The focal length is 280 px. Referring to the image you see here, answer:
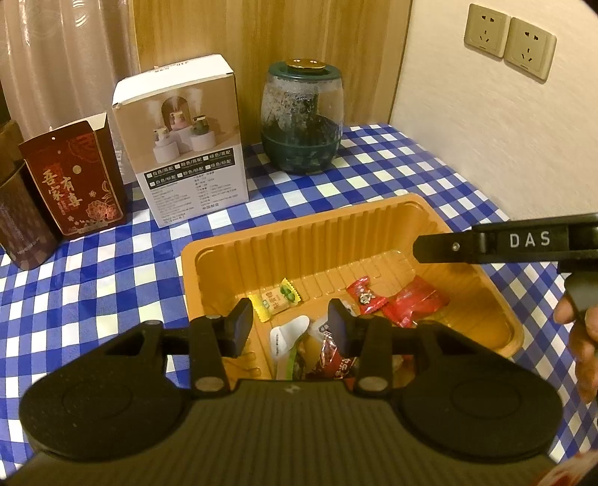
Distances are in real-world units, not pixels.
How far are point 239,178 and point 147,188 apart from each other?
4.56 inches

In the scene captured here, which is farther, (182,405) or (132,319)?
(132,319)

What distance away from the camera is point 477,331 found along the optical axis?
0.741 feet

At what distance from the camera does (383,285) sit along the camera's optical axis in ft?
0.972

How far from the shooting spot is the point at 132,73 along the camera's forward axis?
0.873m

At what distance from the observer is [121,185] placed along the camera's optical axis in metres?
0.337

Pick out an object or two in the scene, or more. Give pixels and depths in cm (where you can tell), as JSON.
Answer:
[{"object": "orange plastic tray", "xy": [336, 231], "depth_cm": 28.4}, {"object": "yellow-green packet", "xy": [277, 298], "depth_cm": 27.8}, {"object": "green-lidded glass jar", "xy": [301, 119]}, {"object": "dark red packet", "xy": [333, 358]}, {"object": "white packet", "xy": [285, 336], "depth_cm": 23.1}, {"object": "dark red gift box", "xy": [74, 186], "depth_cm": 26.7}]

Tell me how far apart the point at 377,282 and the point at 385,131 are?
39.3cm

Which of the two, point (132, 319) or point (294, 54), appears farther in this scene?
point (294, 54)

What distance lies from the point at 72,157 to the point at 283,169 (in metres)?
0.303

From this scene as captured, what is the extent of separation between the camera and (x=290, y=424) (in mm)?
48

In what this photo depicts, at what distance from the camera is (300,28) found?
35.6 centimetres

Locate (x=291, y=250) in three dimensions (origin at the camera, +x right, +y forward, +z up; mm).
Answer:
(0, 277, -14)

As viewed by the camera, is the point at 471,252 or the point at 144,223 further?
the point at 144,223

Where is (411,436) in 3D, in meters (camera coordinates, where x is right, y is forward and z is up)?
(0.024, 0.041, -0.040)

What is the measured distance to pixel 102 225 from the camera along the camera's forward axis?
32.4 cm

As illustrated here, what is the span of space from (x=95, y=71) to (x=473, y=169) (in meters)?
1.315

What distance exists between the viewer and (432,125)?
48.7 centimetres
